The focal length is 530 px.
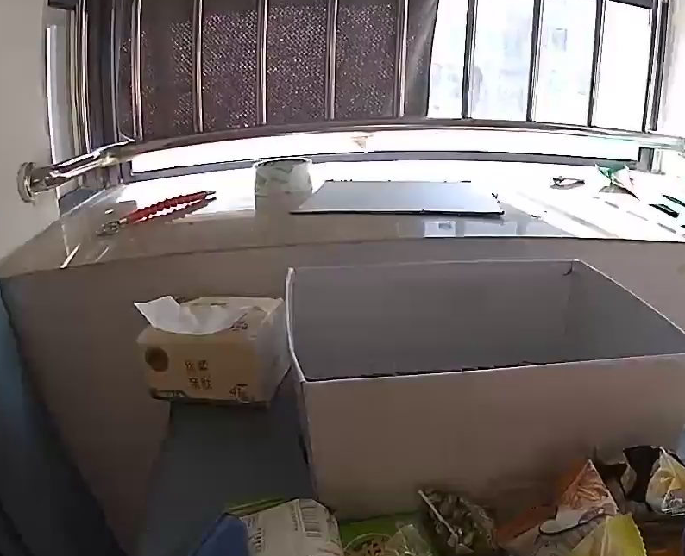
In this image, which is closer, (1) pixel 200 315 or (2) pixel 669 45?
(1) pixel 200 315

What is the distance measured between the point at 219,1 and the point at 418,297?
74.1 cm

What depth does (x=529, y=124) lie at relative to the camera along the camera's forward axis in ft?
3.11

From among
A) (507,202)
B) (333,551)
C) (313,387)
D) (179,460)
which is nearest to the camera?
(333,551)

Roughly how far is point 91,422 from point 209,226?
310mm

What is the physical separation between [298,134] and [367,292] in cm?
56.1

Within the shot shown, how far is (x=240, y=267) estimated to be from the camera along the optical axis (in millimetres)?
587

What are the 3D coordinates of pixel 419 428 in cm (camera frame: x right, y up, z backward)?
(4.8, -9.5, -32.4)

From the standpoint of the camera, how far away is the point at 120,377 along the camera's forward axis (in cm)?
63.3

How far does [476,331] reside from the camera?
0.52 metres

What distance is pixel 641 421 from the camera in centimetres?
32.9

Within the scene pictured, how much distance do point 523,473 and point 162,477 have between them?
29.3cm

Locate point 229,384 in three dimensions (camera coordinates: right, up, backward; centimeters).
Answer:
(-10.8, -9.7, -48.8)

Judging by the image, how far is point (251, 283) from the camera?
1.942 ft

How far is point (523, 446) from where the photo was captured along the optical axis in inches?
12.92

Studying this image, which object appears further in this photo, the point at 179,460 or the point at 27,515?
the point at 27,515

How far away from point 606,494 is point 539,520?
50 millimetres

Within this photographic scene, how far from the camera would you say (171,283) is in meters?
0.59

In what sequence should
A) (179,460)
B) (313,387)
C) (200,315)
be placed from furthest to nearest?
1. (200,315)
2. (179,460)
3. (313,387)

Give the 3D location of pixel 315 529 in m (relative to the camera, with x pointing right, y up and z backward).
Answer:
(-0.020, -0.140, -0.277)

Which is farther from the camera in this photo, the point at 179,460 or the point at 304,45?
the point at 304,45

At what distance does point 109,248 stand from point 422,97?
2.055 feet

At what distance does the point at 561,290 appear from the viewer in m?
0.51
